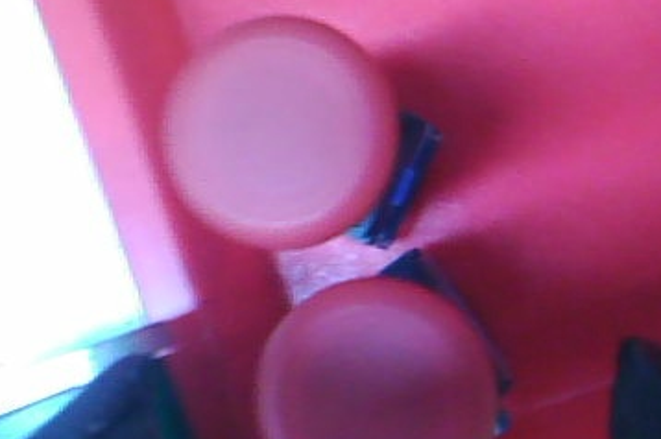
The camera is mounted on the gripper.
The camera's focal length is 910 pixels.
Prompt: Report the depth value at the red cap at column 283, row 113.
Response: 14.2 cm from the camera.

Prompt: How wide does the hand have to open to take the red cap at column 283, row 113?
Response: 3.6 cm or so.

